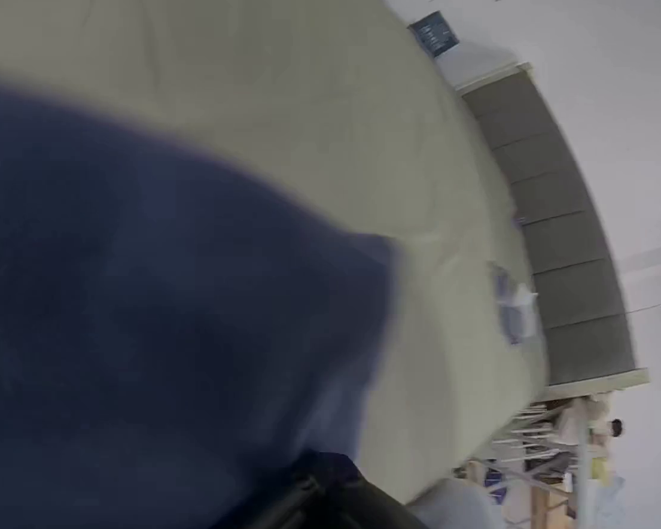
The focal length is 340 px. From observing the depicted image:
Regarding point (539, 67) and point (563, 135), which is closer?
point (563, 135)

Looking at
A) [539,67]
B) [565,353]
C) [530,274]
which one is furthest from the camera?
[539,67]

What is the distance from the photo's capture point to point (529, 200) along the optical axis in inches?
36.88

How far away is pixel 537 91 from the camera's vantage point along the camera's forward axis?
1.005 metres

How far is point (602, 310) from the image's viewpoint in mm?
725

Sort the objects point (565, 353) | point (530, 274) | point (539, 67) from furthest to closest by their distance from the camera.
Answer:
1. point (539, 67)
2. point (530, 274)
3. point (565, 353)

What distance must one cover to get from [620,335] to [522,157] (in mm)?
631

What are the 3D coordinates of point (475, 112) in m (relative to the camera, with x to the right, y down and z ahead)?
(0.531, -0.584, 1.130)

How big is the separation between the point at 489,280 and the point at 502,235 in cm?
28.0

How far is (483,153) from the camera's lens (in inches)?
34.15

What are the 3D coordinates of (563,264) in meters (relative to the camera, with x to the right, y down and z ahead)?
(0.662, -0.023, 0.827)

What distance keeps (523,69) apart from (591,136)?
0.727m

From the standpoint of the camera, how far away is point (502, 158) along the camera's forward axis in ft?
3.363

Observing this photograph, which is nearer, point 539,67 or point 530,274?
point 530,274

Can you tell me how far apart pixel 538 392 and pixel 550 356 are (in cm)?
13.7

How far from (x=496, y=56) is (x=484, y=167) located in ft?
2.338

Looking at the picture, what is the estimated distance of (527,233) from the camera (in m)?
0.914

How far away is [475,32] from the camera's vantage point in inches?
39.39

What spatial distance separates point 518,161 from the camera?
0.990 m

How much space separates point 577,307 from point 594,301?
0.176 ft

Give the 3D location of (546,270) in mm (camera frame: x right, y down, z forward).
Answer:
(620, -3, 854)

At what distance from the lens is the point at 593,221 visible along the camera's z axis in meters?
0.803
